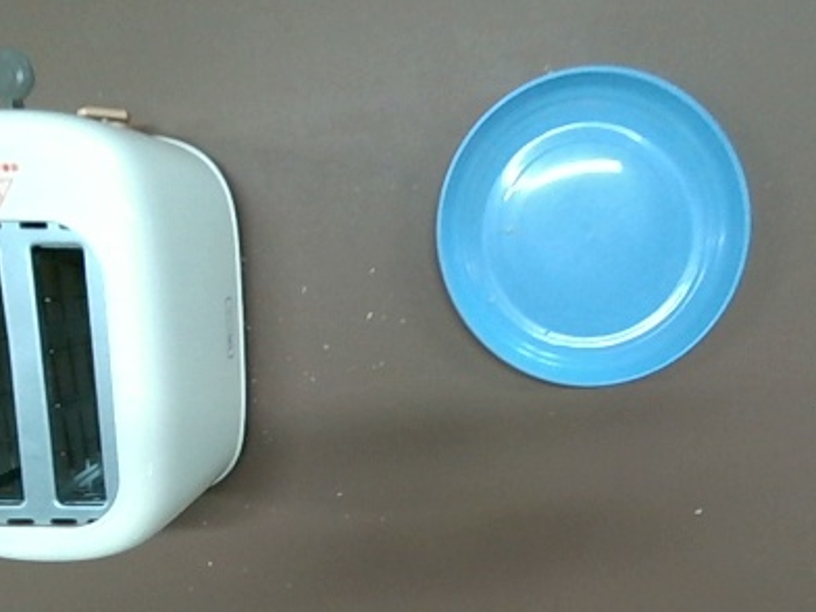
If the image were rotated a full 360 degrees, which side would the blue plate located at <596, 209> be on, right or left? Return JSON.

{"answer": "right"}

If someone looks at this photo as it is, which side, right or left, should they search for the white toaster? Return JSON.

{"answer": "left"}

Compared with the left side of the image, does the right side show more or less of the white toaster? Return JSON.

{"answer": "less"}

